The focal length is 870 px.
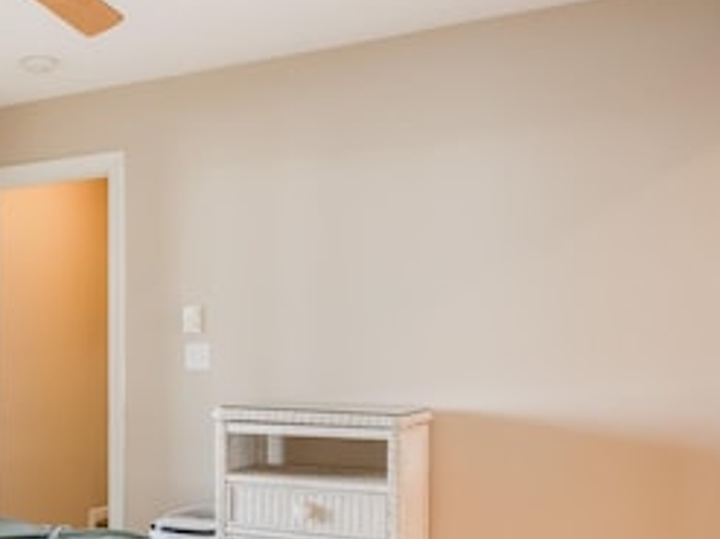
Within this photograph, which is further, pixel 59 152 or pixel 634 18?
pixel 59 152

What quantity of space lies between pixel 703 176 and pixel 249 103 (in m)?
1.79

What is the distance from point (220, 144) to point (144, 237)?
567mm

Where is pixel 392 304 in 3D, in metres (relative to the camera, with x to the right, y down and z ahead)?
(0.10, 0.15, 3.56)

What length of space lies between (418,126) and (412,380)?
1.00 metres

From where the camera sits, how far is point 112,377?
4.04 meters

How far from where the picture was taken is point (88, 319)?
205 inches

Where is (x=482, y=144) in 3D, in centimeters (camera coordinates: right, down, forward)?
(43, -47, 349)

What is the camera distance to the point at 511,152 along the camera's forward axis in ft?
11.3

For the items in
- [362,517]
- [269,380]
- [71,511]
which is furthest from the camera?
[71,511]

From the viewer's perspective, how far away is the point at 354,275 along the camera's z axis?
3626 mm

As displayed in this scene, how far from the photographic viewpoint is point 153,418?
3938 millimetres

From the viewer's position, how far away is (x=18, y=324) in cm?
456

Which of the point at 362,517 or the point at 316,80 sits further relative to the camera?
the point at 316,80

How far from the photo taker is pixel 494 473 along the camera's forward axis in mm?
3359

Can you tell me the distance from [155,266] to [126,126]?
0.69m

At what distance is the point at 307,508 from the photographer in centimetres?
313

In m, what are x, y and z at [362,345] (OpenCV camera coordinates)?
(-0.01, 0.31, 3.59)

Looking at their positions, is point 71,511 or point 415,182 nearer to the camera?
point 415,182

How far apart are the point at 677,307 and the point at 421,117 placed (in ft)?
3.82

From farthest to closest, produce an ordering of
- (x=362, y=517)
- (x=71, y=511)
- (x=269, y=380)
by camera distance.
(x=71, y=511), (x=269, y=380), (x=362, y=517)

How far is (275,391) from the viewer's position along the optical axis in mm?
3718

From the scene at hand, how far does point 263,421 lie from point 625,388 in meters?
1.27
